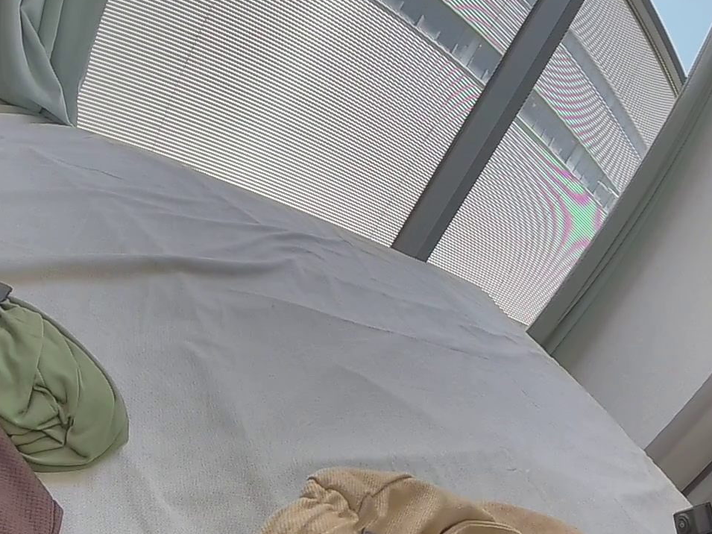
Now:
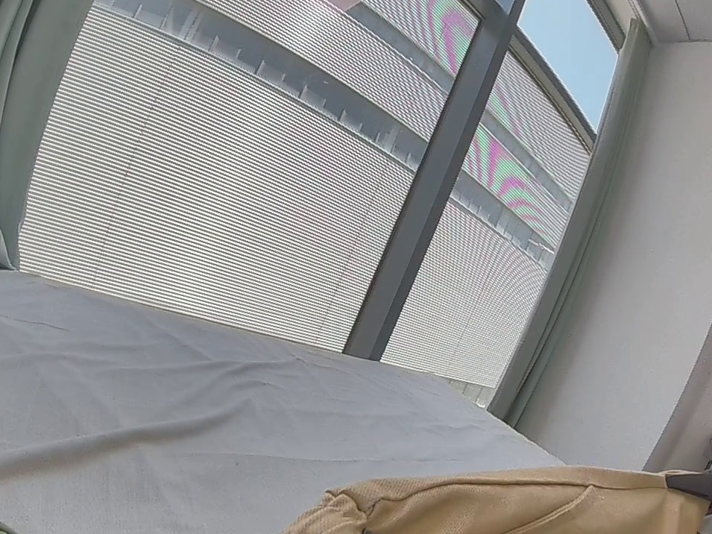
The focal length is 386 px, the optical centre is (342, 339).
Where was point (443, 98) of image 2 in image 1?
[526, 13]
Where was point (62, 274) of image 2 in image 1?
[120, 136]
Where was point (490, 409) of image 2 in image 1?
[529, 331]
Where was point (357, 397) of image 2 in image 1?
[399, 284]
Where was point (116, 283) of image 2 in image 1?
[171, 154]
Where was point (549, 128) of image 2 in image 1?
[633, 64]
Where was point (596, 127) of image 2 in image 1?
[686, 71]
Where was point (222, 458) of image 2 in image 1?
[259, 302]
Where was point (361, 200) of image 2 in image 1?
[428, 102]
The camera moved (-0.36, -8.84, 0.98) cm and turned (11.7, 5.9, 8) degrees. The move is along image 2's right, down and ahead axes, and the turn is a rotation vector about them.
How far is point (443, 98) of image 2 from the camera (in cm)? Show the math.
In image 1: (526, 13)
Lens distortion: too large to triangulate
Depth by eye ≈ 143.1 cm
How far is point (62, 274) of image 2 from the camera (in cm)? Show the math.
In image 1: (120, 136)
Lens distortion: too large to triangulate
Depth by eye ≈ 93.4 cm
